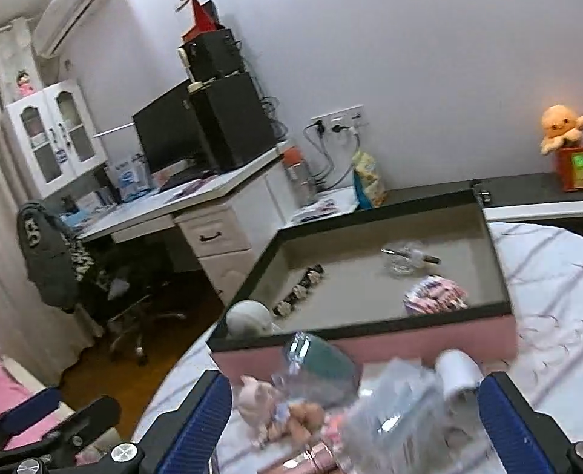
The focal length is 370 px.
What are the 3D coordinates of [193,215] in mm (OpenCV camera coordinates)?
(-378, -86, 1406)

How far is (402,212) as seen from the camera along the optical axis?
46.7 centimetres

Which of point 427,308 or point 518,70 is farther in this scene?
point 518,70

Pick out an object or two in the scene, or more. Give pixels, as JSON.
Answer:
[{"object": "clear packet", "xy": [396, 427]}]

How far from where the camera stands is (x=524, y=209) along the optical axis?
101.6cm

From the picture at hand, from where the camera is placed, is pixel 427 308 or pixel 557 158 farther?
pixel 557 158

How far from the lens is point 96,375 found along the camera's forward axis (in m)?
1.979

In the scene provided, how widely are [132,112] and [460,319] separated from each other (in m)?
2.312

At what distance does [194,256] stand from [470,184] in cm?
178.5

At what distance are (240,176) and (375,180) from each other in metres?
0.521

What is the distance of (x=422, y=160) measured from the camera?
4.706ft

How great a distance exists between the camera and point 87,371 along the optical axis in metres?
2.056

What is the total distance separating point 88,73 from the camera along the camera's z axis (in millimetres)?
2105

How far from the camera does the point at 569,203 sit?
93.3 centimetres

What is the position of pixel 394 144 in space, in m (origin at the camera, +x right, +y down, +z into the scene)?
(0.410, -0.387, 1.462)

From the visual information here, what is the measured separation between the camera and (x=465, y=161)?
53.03 inches

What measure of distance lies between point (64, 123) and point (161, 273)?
4.258ft

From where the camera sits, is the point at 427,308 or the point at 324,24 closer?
the point at 427,308
